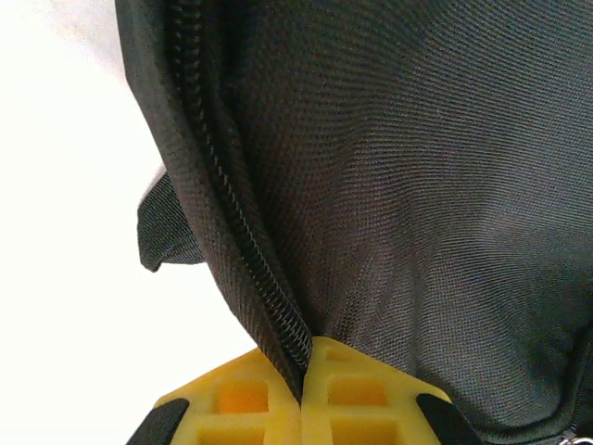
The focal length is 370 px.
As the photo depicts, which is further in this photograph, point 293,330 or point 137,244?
point 137,244

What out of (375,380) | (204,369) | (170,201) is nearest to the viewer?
(375,380)

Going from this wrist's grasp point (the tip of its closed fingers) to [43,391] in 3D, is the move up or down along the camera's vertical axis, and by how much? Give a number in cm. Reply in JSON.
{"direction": "down", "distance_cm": 5.1}

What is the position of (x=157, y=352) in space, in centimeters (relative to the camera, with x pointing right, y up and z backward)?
(-7.4, -7.0, -19.1)

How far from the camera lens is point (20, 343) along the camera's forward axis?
0.170m

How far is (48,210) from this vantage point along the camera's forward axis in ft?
0.514

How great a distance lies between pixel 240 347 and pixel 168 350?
0.127ft

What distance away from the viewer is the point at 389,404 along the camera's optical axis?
2.47 inches

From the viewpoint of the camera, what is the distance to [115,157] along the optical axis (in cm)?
15.8

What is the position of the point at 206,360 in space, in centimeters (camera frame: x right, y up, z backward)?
(-5.0, -7.7, -20.1)

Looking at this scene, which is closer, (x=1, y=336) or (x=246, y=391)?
(x=246, y=391)

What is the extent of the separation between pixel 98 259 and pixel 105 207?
0.084ft

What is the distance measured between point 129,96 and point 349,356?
13.7 cm

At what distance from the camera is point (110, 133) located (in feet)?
0.508

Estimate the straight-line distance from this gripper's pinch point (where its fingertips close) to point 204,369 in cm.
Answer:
13.0

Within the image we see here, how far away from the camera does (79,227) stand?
16.2cm

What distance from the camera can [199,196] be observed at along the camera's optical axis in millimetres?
69

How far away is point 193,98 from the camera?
0.067 metres

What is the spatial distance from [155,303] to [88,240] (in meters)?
0.044

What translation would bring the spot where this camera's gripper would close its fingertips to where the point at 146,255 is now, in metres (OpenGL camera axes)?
(-0.070, 0.019, -0.072)

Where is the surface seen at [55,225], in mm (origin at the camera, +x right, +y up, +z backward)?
(-107, -2, -159)

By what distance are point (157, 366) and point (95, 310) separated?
4.5 centimetres

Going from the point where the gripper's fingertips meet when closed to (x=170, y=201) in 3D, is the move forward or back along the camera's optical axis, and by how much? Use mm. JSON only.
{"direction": "forward", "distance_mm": 66}

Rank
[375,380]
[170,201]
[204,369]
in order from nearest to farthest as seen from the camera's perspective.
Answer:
[375,380], [170,201], [204,369]

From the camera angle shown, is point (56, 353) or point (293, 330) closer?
point (293, 330)

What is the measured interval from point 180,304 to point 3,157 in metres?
0.099

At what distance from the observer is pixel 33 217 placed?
0.511 feet
